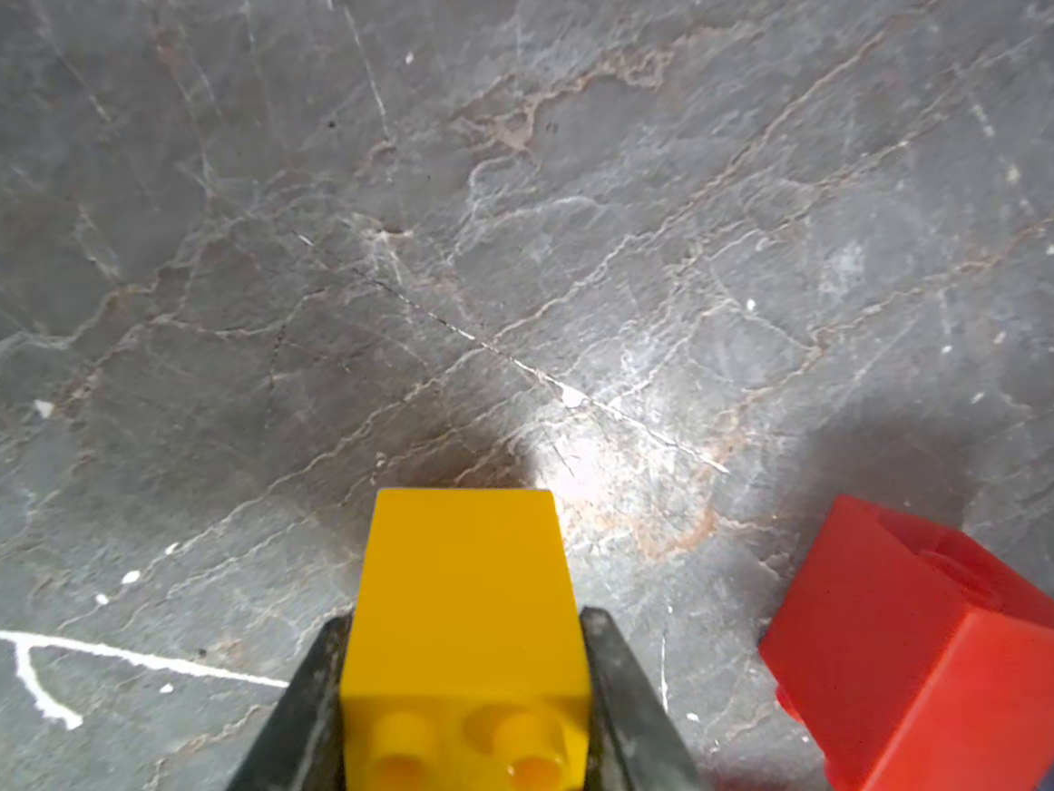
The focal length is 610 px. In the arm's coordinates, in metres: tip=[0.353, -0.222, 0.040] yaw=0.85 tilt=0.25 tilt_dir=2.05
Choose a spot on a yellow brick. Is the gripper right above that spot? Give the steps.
Yellow brick: pixel (464, 676)
Where the gripper would land: (467, 654)
Gap right in the picture: about -0.003 m
Gap up in the picture: about 0.015 m (measured in the arm's xy plane; from this camera angle, the point appears below the landing spot)
Picture right, in the arm's axes = (cos(yaw), sin(yaw)) = (cos(0.85), sin(0.85)) = (0.660, 0.751)
Picture up, in the arm's axes = (-sin(yaw), cos(yaw)) = (-0.751, 0.660)
Move = gap right * picture right + gap up * picture up = -0.003 * (0.660, 0.751) + 0.015 * (-0.751, 0.660) = (-0.013, 0.008) m
Target = tip + move = (0.353, -0.222) + (-0.013, 0.008) = (0.340, -0.214) m
Distance to move = sqrt((-0.013)^2 + 0.008^2) = 0.015 m
Lined up (within 0.02 m)? 0.015 < 0.02, so yes
